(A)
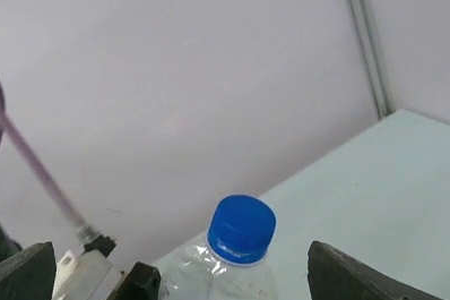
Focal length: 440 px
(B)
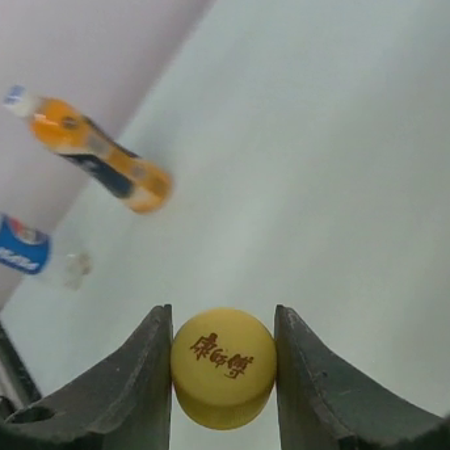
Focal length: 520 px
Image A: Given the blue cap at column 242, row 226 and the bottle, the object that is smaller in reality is the blue cap.
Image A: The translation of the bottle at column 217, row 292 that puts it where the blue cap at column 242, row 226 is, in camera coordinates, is 0.4 in right, 1.4 in up and 1.0 in back.
